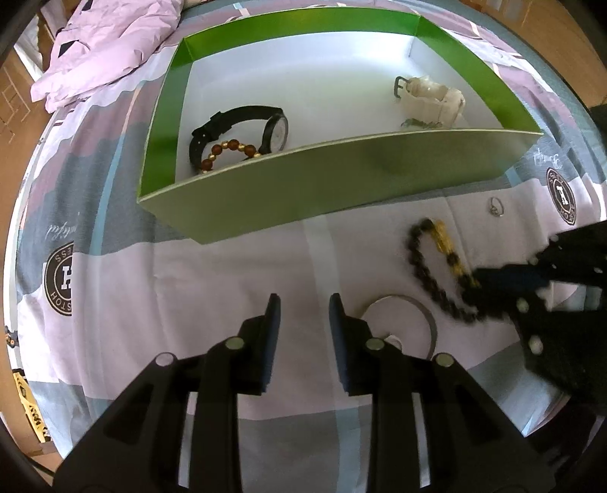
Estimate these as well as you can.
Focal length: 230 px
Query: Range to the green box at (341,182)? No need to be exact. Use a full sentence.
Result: From the viewpoint of this photo, the green box at (341,182) is 12 centimeters away.
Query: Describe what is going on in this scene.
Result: Black grippers reach over a striped cloth where several pieces of jewelry and an open box are laid out. Some accessories are already inside the box, while a dark beaded bracelet, a thin bangle and a small ring-like item lie outside it. One gripper on the right is at the dark beaded bracelet.
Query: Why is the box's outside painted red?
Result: The outside of the box is green, not red.
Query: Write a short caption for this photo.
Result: Robot grippers work among bracelets and other accessories beside an open box on a striped cloth.
